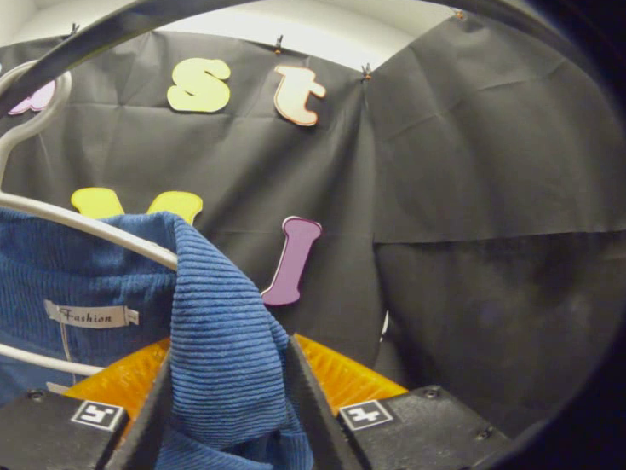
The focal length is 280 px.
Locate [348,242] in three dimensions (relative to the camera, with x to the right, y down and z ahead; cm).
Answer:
(11.0, 2.6, 82.2)

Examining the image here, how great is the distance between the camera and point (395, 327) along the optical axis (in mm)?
806

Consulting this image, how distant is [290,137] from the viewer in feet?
2.376

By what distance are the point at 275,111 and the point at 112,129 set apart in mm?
454

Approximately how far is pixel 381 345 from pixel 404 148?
0.693m

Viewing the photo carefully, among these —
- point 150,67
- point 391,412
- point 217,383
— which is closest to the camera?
point 391,412

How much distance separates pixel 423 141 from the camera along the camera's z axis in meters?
0.671

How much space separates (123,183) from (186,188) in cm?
16.1

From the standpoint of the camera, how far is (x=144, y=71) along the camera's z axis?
0.524m

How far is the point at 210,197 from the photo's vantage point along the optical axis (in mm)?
634

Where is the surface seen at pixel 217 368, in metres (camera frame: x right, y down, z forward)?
(-0.037, 0.067, 0.100)

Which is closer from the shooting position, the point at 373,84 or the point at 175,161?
the point at 175,161

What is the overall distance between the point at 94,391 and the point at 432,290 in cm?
72.2

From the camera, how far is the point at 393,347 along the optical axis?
0.798 metres

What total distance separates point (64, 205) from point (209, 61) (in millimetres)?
621

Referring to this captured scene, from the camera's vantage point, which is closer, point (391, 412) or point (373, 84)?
point (391, 412)

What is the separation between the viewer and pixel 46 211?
0.086 m

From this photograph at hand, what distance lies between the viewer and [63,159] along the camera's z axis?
43.2 centimetres

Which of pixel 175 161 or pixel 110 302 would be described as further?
pixel 175 161

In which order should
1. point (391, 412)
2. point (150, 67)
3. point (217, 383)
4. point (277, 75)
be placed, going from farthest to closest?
1. point (277, 75)
2. point (150, 67)
3. point (217, 383)
4. point (391, 412)

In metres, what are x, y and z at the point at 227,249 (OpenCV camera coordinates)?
(-0.214, 0.042, 0.664)

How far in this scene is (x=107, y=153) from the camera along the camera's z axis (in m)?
0.506

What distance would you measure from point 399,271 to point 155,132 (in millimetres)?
788
